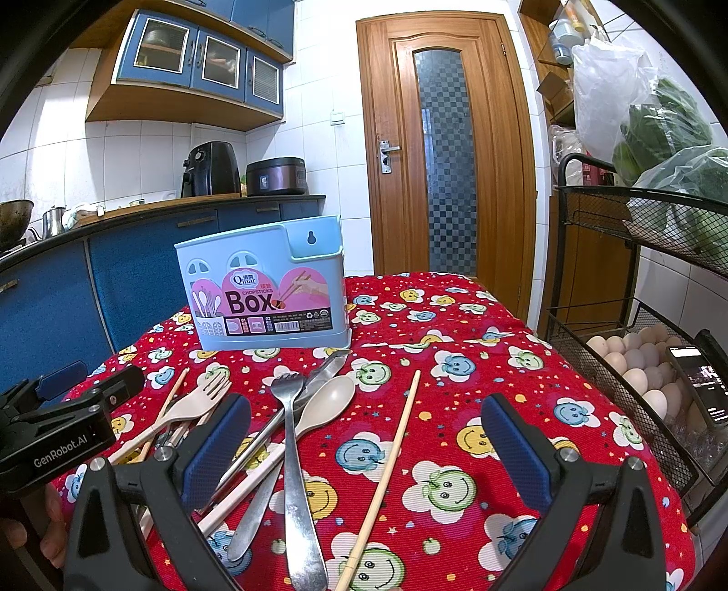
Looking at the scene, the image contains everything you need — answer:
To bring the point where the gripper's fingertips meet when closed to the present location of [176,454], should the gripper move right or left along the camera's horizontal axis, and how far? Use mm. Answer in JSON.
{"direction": "left", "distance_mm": 58}

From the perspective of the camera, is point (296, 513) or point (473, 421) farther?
point (473, 421)

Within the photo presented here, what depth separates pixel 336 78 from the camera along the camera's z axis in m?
1.145

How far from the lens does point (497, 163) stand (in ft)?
3.676

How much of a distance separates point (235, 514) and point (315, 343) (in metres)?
0.200

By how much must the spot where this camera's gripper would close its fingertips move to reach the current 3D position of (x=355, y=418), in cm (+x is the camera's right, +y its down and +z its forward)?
(-0.8, 3.6, 5.8)

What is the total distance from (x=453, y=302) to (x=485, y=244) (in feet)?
3.537

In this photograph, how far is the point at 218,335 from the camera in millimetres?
292

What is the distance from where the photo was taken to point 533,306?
1.318 meters

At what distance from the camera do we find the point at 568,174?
0.806 m

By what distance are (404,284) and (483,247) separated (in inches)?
40.73

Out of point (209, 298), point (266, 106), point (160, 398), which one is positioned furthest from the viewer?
point (266, 106)

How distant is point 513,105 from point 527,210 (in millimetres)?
577

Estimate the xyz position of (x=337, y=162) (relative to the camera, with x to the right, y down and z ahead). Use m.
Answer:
(-0.148, -0.838, 1.357)

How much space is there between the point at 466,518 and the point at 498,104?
5.201 ft

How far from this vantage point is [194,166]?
86.9 centimetres

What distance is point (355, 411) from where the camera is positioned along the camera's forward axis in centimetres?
19.6

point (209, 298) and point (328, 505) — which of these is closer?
point (328, 505)

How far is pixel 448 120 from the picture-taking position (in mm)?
1100

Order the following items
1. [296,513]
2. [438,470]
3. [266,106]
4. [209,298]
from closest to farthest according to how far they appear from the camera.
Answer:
[296,513] → [438,470] → [209,298] → [266,106]

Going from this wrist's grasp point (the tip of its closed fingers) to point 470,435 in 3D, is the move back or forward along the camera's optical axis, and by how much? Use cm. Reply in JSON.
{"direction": "forward", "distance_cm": 2.7}

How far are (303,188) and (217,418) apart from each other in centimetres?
142.5

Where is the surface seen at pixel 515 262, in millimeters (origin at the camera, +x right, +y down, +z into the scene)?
(779, -273, 1276)

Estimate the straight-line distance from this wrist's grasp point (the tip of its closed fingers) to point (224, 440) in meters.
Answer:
0.070

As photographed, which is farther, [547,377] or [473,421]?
[547,377]

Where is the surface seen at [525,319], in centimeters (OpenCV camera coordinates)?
(88.6, 1.9, 136.3)

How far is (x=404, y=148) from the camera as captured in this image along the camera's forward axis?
3.986 ft
